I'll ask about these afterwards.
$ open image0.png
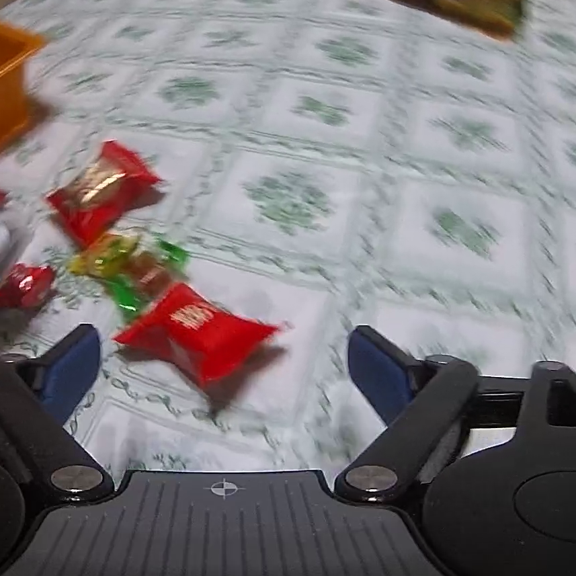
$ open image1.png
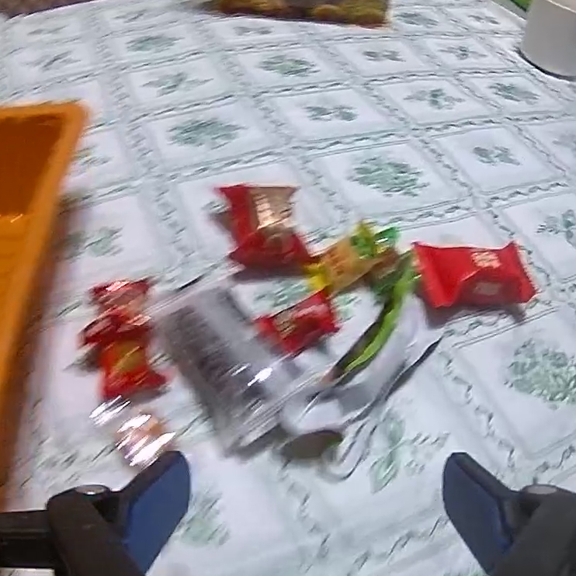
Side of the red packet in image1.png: right.
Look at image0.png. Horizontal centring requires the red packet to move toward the right.
